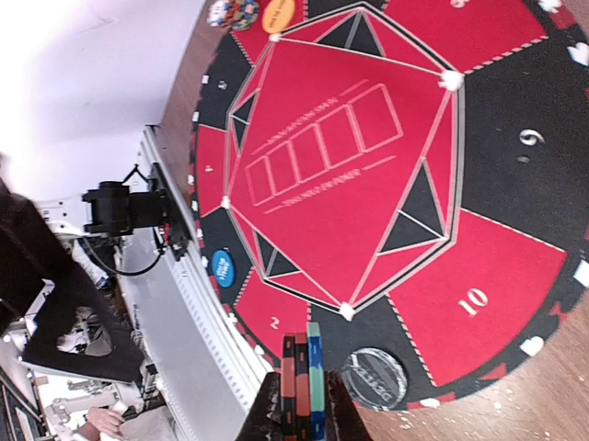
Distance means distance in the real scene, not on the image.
measured distance pixel (59, 109) to pixel (229, 315):
51.5 cm.
farther one between pixel (355, 50) and pixel (318, 272):
Pixel (318, 272).
pixel (229, 315) depth value:
39.8 cm.
range to pixel (170, 21):
44.7 cm.
Euclidean distance pixel (324, 82) to pixel (170, 21):
38.6 cm.
depth to pixel (355, 35):
23.3 cm.
